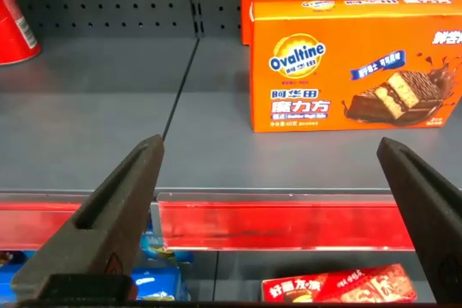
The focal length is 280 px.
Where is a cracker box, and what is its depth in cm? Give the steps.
Position in the image: (380, 285)
Endpoints: (262, 283), (411, 283)
Span in the image = 411 − 262 = 149 px
Actual span ≈ 26.0 cm
Distance from the camera = focal length × actual span ÷ span in the image = 280 × 26.0 ÷ 149 = 48.9 cm
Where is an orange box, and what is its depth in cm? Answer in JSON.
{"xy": [365, 64], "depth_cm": 22.6}
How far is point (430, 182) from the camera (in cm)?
9.7
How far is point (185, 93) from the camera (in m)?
0.31
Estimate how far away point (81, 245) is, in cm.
7.0
